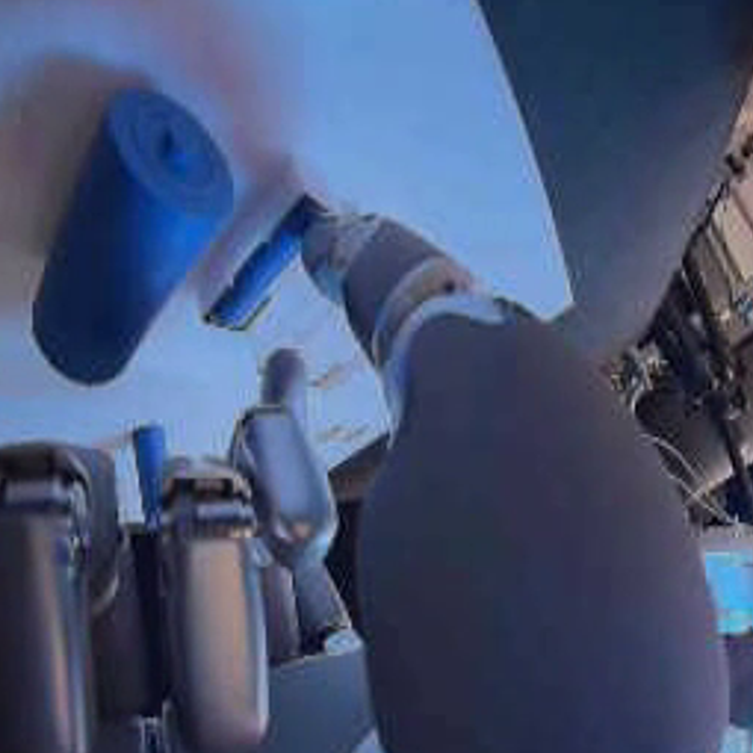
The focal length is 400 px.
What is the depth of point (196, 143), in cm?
8.0
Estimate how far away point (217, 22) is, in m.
0.069
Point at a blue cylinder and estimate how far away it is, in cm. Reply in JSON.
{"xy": [152, 196], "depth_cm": 6.7}
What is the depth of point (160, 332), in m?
0.138
